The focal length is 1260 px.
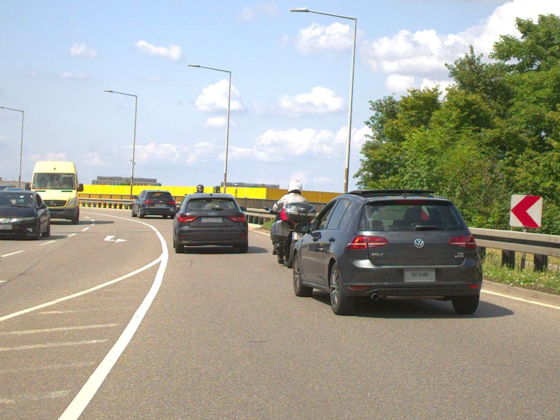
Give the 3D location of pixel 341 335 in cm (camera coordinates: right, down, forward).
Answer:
(64, 129, 1306)

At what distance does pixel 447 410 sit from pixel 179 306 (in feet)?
25.8

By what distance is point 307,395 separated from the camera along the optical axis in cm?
930

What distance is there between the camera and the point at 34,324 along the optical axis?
45.2ft

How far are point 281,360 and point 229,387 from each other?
1550 millimetres

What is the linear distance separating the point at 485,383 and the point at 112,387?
2.93 meters

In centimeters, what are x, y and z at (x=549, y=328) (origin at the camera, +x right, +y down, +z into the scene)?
(298, 131, 1398)

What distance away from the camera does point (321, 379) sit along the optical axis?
10.00 metres

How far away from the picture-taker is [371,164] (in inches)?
1994

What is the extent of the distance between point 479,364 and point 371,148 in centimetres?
3961

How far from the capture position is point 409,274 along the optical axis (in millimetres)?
13756

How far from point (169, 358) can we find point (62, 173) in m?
42.5

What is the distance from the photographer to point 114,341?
12438 millimetres

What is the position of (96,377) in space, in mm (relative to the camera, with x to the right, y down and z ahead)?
(-1462, 1324, 9989)

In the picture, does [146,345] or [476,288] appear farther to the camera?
[476,288]

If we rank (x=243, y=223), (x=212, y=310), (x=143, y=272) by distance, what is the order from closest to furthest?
(x=212, y=310), (x=143, y=272), (x=243, y=223)

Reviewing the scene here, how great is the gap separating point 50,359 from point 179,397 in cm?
239

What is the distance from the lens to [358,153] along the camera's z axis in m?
50.5

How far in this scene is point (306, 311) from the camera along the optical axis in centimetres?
1554

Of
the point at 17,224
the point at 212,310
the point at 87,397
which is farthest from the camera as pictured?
the point at 17,224

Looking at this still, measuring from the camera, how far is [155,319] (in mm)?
14454

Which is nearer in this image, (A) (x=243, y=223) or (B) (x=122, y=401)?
(B) (x=122, y=401)
